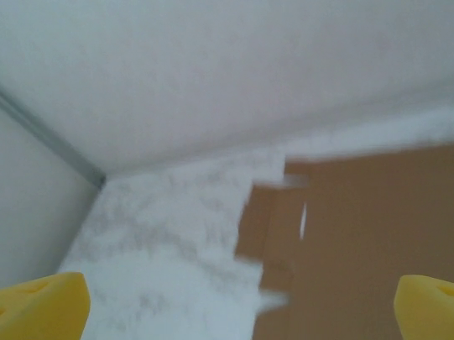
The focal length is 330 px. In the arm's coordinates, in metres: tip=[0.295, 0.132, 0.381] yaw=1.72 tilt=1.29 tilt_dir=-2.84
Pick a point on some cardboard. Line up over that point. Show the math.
Cardboard: pixel (412, 211)
Spot straight below the gripper: below the picture
Offset right in the picture ≈ 0.086 m
Offset up in the picture ≈ 0.252 m
Picture right, in the arm's axes = (cos(yaw), sin(yaw)) = (cos(1.72), sin(1.72)) = (-0.149, 0.989)
Picture up, in the arm's axes = (-sin(yaw), cos(yaw)) = (-0.989, -0.149)
Move = offset right × picture right + offset up × picture up = 0.086 × (-0.149, 0.989) + 0.252 × (-0.989, -0.149) = (-0.262, 0.048) m
Goal = tip + move = (0.295, 0.132) + (-0.262, 0.048) = (0.033, 0.180) m
Distance to move = √((-0.262)² + 0.048²) = 0.266 m
Lined up before moving (within 0.02 m)? 0.266 ≥ 0.02, so no
